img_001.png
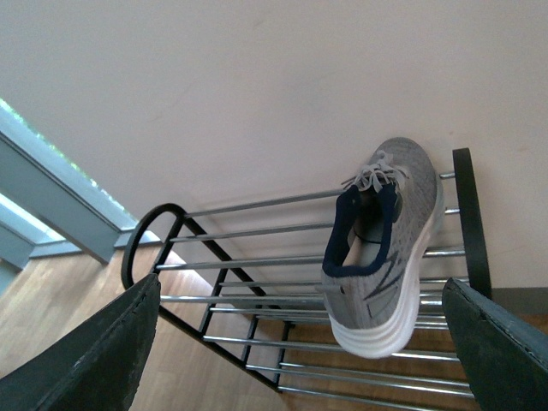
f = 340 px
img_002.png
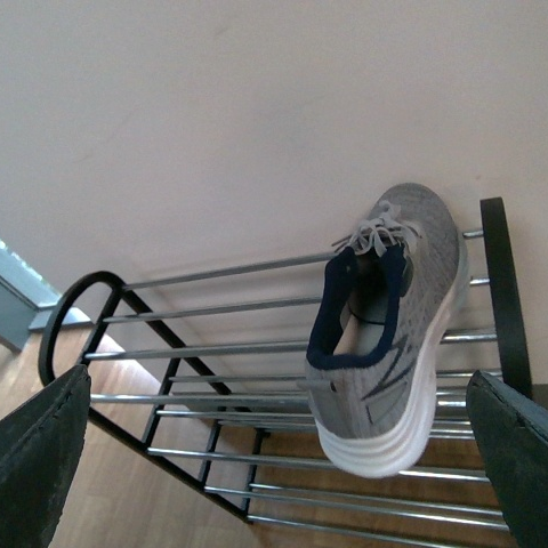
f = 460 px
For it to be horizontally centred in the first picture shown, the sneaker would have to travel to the left.
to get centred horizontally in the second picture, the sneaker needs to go left.
